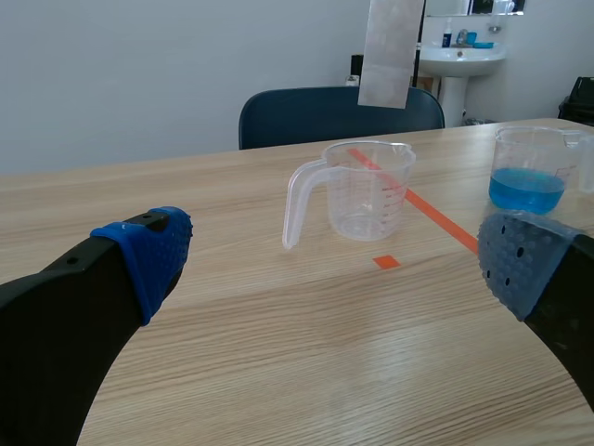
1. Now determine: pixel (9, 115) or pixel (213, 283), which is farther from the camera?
Pixel (9, 115).
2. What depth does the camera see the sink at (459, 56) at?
2.264 m.
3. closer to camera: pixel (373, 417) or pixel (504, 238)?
Pixel (504, 238).
